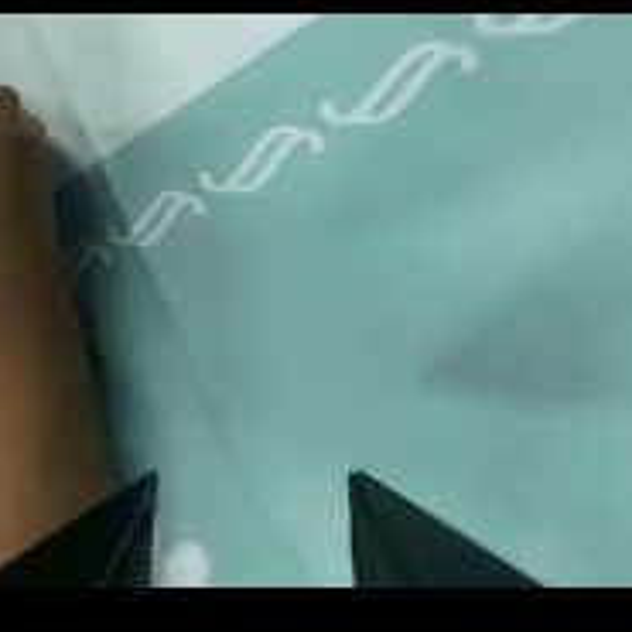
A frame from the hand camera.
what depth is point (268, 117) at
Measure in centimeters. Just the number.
16.1
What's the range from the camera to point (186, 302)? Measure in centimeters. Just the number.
18.9
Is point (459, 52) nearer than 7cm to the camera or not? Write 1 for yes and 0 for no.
0
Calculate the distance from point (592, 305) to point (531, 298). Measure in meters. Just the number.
0.010
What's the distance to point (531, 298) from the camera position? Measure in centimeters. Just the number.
14.6
